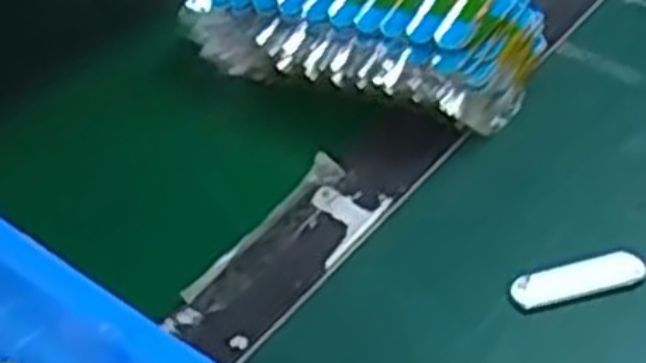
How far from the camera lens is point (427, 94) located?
1.708 ft

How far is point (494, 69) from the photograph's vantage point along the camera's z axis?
1.750 ft

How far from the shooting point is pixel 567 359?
45.0 centimetres

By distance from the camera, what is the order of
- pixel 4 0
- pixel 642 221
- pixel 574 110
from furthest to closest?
pixel 4 0, pixel 574 110, pixel 642 221

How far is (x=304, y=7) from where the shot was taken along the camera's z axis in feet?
1.865

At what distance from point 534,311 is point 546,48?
181 mm

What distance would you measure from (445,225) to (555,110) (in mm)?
101

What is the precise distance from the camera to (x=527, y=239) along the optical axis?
495mm

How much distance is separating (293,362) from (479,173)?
14.2cm

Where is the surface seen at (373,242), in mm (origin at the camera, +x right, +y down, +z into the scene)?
(23, 27, 495)

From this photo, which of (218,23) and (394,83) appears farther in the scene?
(218,23)

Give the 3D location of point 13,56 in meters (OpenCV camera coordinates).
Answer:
(-0.499, -0.201, 1.781)

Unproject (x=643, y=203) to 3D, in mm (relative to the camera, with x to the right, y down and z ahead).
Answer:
(150, 10, 511)

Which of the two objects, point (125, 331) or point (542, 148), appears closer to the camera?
point (125, 331)

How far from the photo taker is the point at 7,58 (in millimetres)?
1779

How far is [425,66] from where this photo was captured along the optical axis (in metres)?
0.521

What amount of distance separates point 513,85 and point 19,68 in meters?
1.379

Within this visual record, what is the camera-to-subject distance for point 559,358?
0.450 metres

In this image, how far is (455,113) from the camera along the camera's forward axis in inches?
20.82

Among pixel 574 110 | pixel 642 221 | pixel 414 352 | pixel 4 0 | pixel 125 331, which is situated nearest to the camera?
pixel 125 331

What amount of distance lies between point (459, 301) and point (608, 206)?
9.2 centimetres

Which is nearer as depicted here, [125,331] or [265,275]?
[125,331]

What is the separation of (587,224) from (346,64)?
0.457ft
